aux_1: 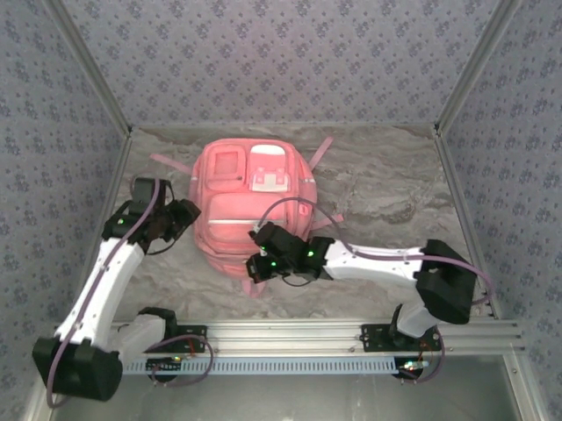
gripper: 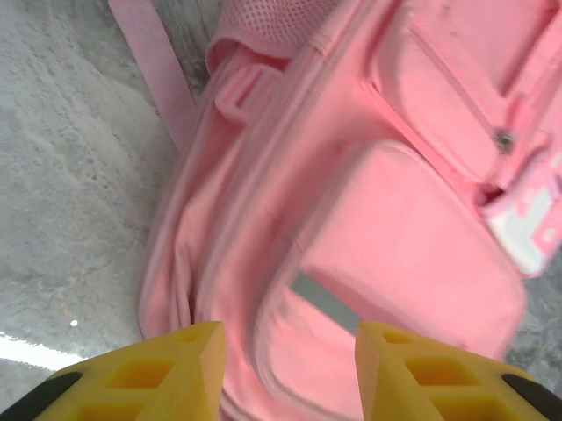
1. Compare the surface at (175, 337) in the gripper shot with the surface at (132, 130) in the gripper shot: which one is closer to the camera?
the surface at (175, 337) in the gripper shot
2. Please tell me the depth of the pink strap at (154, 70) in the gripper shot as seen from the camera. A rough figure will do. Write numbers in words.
twenty-two centimetres
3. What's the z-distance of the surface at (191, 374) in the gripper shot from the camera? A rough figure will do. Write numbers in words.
seven centimetres
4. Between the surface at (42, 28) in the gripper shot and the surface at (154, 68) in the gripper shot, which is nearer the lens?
the surface at (42, 28) in the gripper shot
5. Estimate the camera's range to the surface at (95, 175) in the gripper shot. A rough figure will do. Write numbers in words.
twenty-one centimetres
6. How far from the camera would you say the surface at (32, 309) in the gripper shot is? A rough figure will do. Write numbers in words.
twenty centimetres
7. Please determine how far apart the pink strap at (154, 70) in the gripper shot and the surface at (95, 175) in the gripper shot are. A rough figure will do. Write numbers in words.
eight centimetres
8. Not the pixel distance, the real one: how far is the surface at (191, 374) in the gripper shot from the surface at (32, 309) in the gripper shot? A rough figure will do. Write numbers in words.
nineteen centimetres
